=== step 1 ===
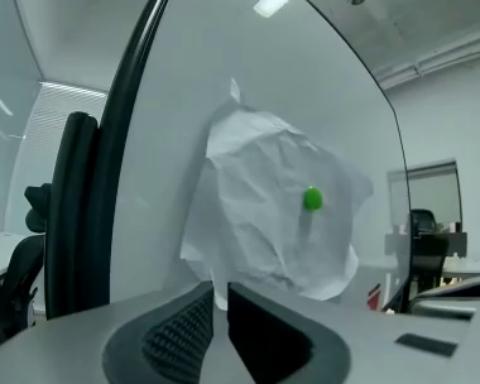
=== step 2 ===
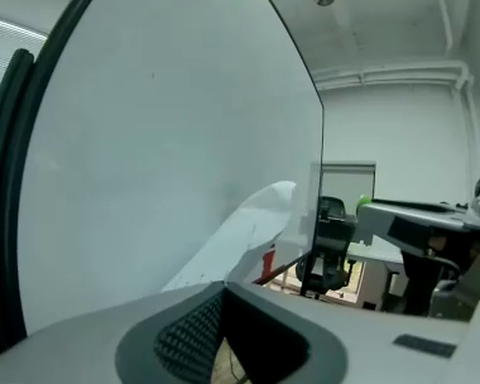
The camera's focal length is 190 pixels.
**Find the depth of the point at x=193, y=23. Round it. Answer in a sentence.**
Its depth is about 24 cm.

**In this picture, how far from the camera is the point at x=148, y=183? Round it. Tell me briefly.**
21 cm.

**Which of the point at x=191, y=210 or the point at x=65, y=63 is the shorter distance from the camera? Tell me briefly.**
the point at x=65, y=63

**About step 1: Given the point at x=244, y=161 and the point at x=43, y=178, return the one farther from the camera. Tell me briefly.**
The point at x=43, y=178.

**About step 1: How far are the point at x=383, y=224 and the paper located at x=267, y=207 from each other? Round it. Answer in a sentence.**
It comes to 45 cm.

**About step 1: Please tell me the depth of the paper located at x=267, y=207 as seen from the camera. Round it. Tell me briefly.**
Depth: 19 cm.

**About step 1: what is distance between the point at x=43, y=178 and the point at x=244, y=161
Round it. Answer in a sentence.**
It's about 212 cm.

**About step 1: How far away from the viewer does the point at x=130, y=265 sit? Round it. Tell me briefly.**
11 cm or so.

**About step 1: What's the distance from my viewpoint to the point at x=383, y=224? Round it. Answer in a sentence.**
The camera is 45 cm from the point at x=383, y=224.

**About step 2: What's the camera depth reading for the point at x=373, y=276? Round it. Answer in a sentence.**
Its depth is about 189 cm.

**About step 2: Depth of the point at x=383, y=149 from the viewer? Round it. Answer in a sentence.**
I'd estimate 214 cm.

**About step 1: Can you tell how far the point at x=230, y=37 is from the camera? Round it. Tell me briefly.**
About 19 cm.

